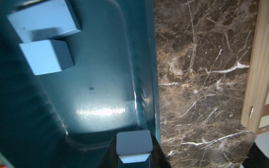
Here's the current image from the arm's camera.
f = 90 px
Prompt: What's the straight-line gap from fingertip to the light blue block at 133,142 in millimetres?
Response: Approx. 21 mm.

